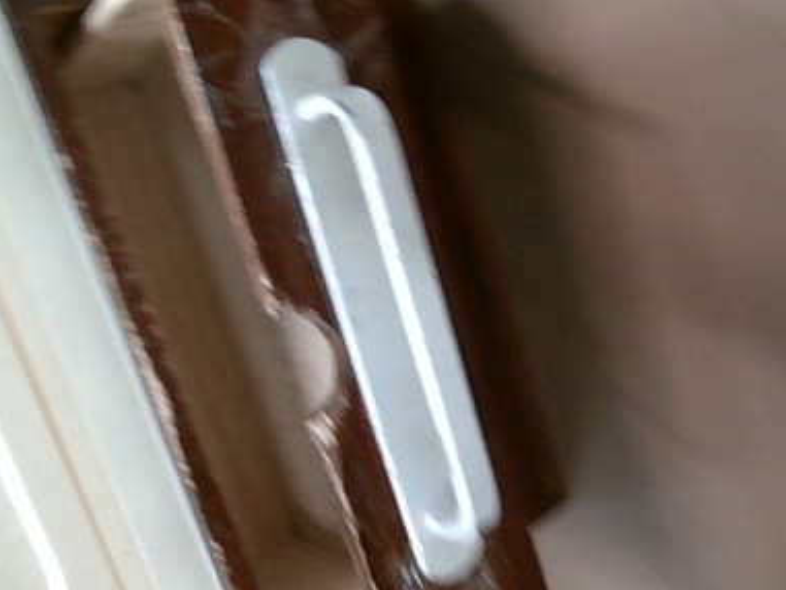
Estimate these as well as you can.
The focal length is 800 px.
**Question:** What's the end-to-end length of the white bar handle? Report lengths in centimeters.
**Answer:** ~21.5 centimeters

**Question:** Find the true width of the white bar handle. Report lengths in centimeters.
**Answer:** ~4.0 centimeters

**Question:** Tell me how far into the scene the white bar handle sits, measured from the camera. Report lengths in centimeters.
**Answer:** ~29.1 centimeters

